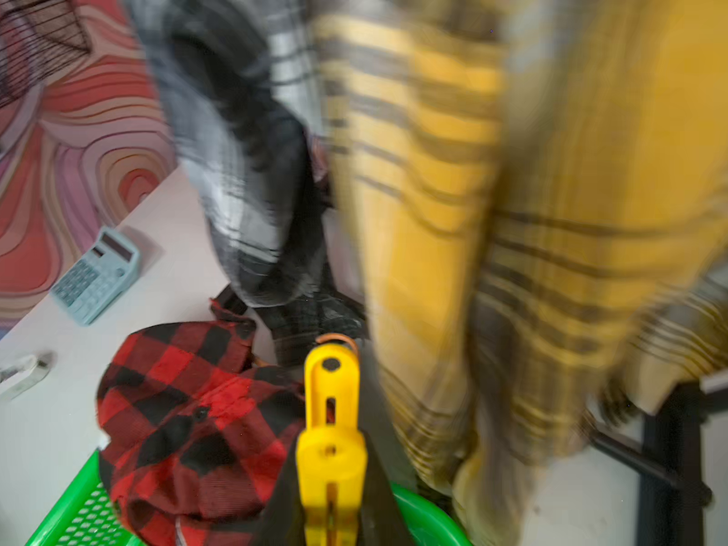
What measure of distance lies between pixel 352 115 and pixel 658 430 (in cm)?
46.9

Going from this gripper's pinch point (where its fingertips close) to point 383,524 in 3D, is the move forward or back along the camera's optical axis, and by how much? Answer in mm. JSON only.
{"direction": "back", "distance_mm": 33}

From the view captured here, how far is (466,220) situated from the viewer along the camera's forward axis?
99 mm

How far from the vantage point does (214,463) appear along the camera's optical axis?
0.233 m

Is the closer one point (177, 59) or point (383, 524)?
point (383, 524)

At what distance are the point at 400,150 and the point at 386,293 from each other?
61 mm

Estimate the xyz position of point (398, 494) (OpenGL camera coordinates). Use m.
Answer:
(0.029, -0.186, -0.278)

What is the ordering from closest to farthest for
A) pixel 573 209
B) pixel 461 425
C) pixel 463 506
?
pixel 573 209, pixel 461 425, pixel 463 506

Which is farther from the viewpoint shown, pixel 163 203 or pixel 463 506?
pixel 163 203

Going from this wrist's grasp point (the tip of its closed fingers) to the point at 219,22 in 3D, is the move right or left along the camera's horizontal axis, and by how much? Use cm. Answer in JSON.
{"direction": "left", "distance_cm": 4.5}

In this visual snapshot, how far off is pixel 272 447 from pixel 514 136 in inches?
10.72

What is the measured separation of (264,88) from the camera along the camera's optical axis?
13.3cm

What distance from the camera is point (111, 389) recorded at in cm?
28.1

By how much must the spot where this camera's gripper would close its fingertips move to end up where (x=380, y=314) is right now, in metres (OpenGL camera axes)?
(0.016, 0.031, -0.059)

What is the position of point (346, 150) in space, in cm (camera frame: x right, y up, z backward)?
(-0.8, 4.5, -12.1)

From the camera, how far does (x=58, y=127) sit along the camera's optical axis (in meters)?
0.496

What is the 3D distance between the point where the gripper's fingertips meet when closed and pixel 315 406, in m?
0.034

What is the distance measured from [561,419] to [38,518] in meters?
0.554

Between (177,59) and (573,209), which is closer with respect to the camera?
(573,209)

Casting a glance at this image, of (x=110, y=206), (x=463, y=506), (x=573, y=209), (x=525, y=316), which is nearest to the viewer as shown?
(x=573, y=209)

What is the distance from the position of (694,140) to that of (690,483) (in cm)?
41.4

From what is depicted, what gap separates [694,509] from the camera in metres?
0.315

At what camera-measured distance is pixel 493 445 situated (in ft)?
0.528

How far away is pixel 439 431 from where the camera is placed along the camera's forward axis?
0.595ft

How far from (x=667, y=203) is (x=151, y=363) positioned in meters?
0.405

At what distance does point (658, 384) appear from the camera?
14.10 inches

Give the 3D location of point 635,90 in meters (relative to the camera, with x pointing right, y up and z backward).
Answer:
(0.054, 0.034, -0.067)
